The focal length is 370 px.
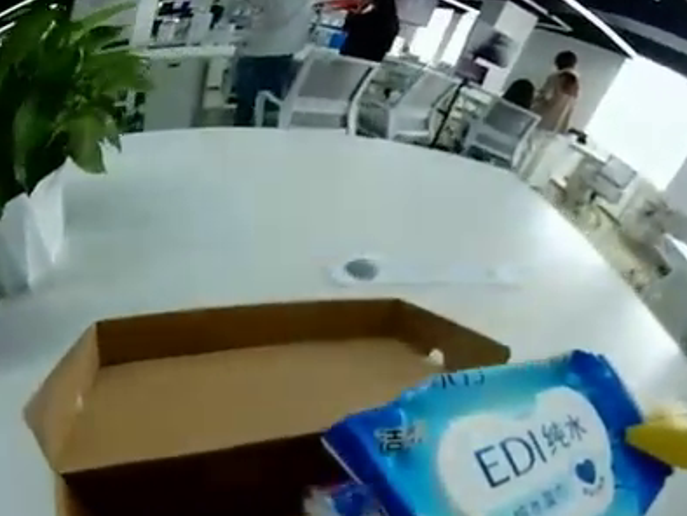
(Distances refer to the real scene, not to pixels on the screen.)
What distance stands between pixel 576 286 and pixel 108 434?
729 millimetres

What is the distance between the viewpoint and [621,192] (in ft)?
11.375

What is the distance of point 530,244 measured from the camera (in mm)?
687

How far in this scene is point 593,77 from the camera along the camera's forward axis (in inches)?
161.32

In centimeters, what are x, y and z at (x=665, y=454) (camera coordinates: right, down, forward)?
(16.7, 9.4, 11.7)

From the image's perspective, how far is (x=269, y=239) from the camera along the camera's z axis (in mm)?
497

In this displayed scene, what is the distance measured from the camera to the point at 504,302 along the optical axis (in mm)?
493

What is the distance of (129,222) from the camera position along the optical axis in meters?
0.480

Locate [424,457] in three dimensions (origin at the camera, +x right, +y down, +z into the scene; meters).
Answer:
(0.027, 0.069, 0.112)

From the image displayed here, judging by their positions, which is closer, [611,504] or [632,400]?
[611,504]

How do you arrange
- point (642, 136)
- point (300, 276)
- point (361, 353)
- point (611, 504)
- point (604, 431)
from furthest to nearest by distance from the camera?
point (642, 136)
point (300, 276)
point (361, 353)
point (604, 431)
point (611, 504)

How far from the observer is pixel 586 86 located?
13.822 ft

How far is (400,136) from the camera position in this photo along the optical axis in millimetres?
2413

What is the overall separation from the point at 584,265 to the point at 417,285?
19.19 inches

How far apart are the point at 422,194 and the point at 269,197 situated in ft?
1.036

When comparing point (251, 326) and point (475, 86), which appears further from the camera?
point (475, 86)

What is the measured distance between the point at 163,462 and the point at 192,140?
2.463 feet

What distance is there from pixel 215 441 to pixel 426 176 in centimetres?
76.2

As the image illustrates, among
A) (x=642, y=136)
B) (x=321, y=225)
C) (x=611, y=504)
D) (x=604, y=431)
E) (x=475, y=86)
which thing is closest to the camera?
(x=611, y=504)

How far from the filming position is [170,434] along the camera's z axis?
0.596ft

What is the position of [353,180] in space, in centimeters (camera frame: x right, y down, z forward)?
(1.4, -15.2, 71.3)

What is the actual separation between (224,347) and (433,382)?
0.228 metres

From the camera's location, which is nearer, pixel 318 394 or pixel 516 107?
pixel 318 394
